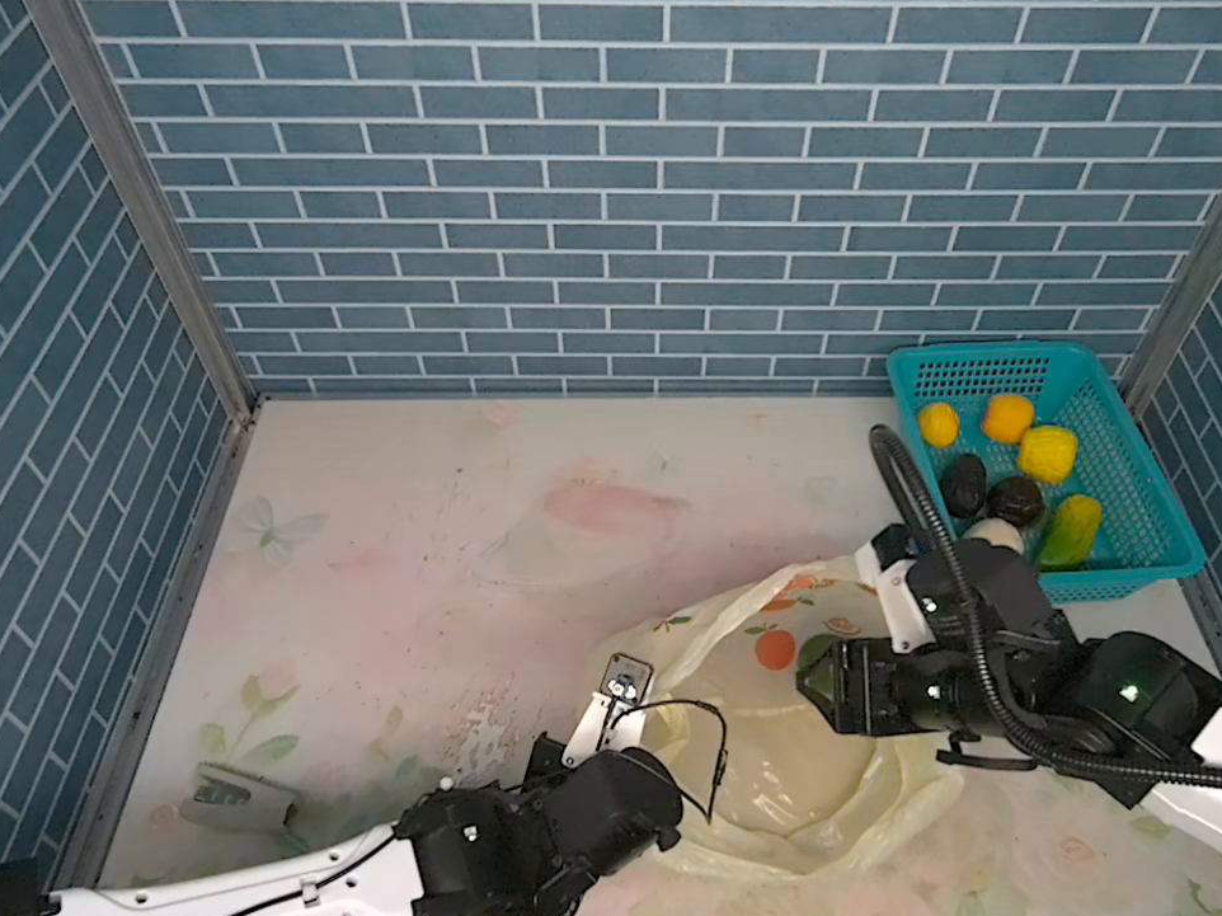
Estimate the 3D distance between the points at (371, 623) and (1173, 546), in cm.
87.1
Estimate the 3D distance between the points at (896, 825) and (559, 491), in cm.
56.9
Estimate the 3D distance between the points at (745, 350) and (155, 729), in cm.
80.3
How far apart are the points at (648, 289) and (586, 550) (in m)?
0.330
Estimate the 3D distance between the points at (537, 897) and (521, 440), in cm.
71.6
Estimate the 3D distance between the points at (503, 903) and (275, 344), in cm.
89.6
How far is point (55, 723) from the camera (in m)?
0.893
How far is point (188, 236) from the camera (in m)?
1.086
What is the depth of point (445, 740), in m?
0.939
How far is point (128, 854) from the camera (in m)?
0.880
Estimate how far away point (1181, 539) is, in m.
0.982
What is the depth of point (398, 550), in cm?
108.7
